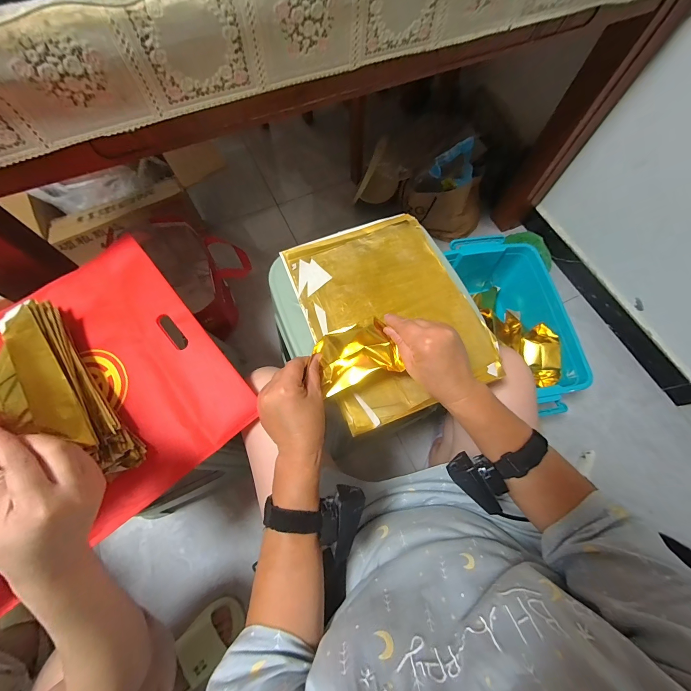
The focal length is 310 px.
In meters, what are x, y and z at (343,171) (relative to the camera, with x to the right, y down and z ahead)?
(-0.007, -0.695, 1.233)

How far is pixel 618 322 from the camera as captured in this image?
98.7 cm

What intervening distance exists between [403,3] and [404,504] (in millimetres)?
653

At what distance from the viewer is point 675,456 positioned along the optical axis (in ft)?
2.853

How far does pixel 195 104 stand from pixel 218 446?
16.81 inches

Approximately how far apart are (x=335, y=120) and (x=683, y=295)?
1298 mm

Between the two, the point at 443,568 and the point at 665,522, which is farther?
the point at 665,522

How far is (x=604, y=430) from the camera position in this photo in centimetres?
90.5

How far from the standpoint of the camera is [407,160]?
104.9 cm

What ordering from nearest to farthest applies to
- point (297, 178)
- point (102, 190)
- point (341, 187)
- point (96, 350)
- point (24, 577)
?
1. point (24, 577)
2. point (96, 350)
3. point (102, 190)
4. point (341, 187)
5. point (297, 178)

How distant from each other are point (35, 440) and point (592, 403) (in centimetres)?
121.0

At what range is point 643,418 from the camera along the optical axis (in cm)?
92.4

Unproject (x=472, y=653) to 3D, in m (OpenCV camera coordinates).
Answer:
(0.090, 0.219, 0.219)

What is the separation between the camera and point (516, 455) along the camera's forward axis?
335mm

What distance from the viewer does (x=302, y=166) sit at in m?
1.375

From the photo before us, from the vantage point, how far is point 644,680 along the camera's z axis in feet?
0.624

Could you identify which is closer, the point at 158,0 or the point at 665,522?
the point at 158,0

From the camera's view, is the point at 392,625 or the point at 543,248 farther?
the point at 543,248

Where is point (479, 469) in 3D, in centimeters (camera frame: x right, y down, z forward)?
(15.0, 13.8, 34.4)

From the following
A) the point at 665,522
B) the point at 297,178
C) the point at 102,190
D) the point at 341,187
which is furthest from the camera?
the point at 297,178

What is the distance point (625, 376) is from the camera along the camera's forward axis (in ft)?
3.243

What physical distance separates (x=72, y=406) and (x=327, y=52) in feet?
1.752

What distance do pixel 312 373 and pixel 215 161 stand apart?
960mm
